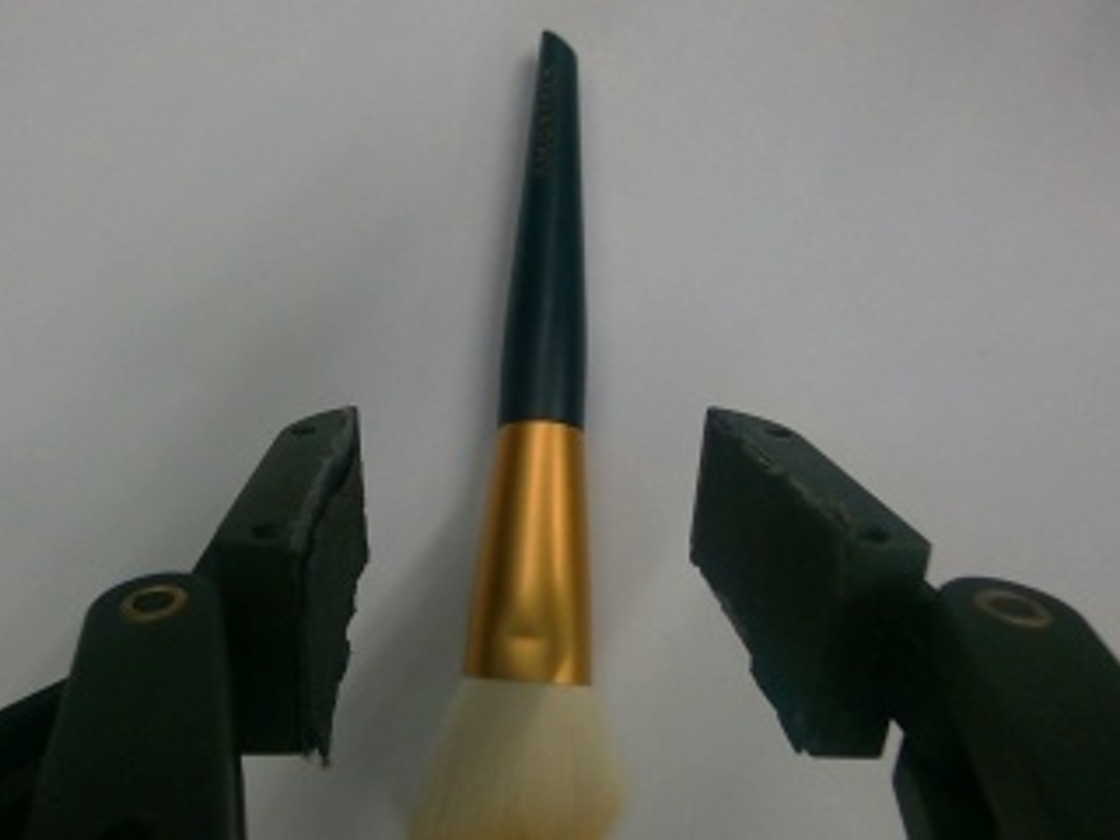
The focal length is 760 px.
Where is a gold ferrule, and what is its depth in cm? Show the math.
Pixel: (530, 603)
Endpoints: (528, 421), (528, 680)
Size in pixels = 680 - 421 = 259 px
Actual size ~ 4.7 cm
Depth = focal length * actual size / size in pixels = 760 * 4.7 / 259 = 13.8 cm
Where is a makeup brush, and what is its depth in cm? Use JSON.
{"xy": [523, 778], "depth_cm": 12.2}
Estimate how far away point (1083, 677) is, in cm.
5.8
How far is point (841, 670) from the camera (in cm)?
7.3
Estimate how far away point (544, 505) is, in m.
0.140
